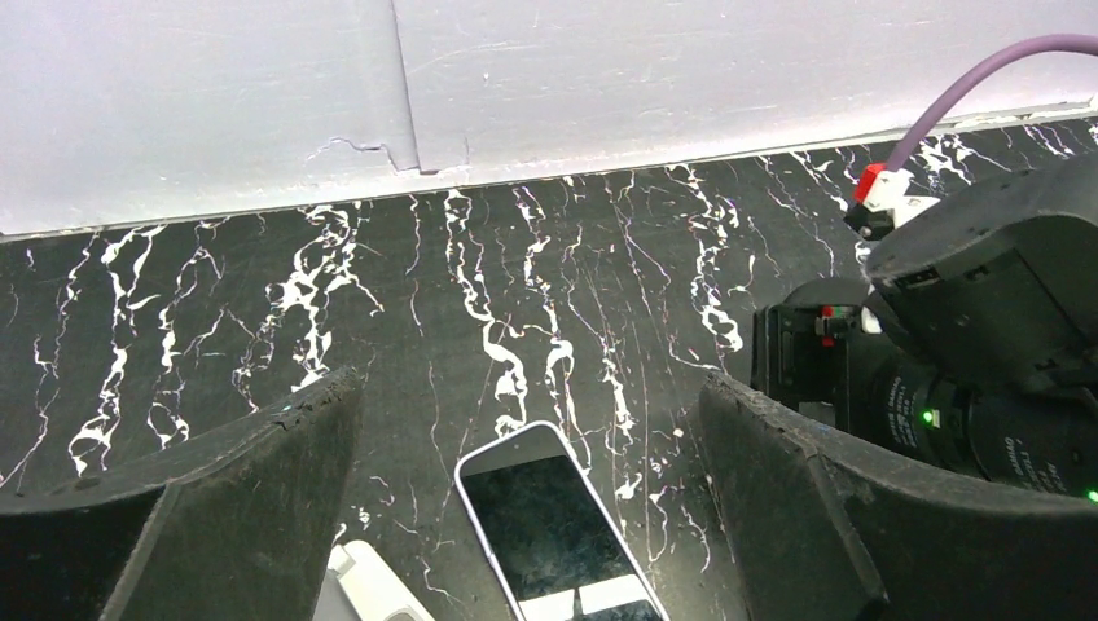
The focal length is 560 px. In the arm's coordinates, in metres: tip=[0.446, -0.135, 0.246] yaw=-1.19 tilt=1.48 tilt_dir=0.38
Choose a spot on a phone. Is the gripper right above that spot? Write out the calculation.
Phone: pixel (562, 562)
Going straight down, the gripper lands at: (518, 555)
Error right in the image ~ 0.025 m
Error up in the image ~ -0.004 m
Image right, in the arm's axes = (cos(yaw), sin(yaw)) = (cos(-1.19), sin(-1.19)) = (0.372, -0.928)
Image up, in the arm's axes = (-sin(yaw), cos(yaw)) = (0.928, 0.372)
Move = error right * image right + error up * image up = 0.025 * (0.372, -0.928) + (-0.004) * (0.928, 0.372) = (0.006, -0.025) m
Target = tip + move = (0.446, -0.135) + (0.006, -0.025) = (0.452, -0.160) m
Distance to move = sqrt(0.006**2 + (-0.025)**2) = 0.026 m
Lined up (within 0.02 m)? 0.026 >= 0.02, so no
